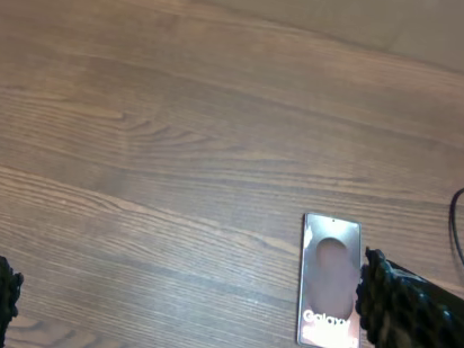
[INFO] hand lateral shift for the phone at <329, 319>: 17 centimeters right
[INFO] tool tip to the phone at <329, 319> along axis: 24 centimeters
